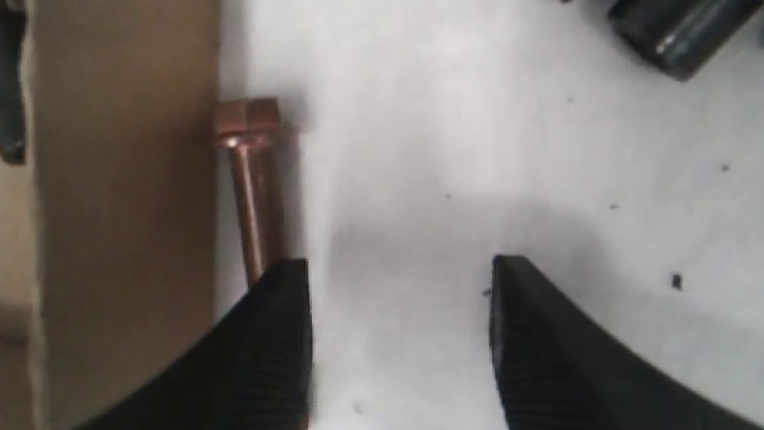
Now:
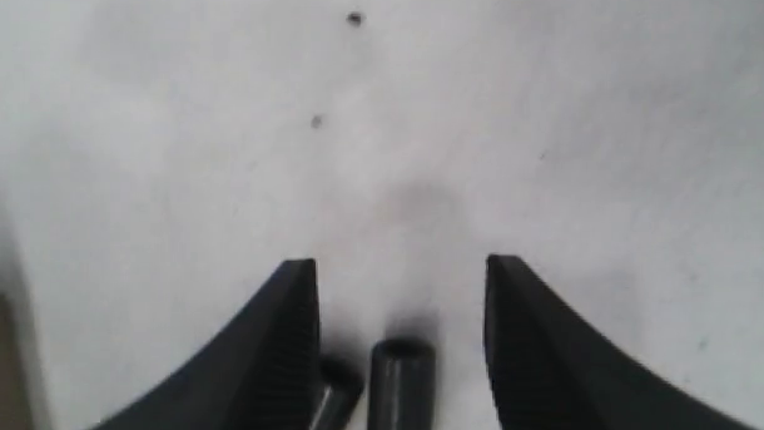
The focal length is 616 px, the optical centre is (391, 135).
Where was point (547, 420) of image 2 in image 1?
on the gripper
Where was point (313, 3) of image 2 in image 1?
out of view
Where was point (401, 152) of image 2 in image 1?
out of view
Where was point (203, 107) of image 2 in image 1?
out of view
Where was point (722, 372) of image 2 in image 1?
out of view
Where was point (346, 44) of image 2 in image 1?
out of view
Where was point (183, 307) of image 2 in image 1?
out of view
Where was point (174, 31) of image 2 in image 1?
out of view
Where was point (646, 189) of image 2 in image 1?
out of view
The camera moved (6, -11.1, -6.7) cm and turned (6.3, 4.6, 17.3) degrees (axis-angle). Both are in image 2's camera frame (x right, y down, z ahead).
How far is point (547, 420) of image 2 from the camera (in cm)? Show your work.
Match in image 1: it moves with the camera, so can't triangulate
Depth by eye ~ 7.8 cm
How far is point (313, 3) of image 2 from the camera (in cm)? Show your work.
Match in image 1: out of view, so can't triangulate
Depth by eye ~ 19.0 cm
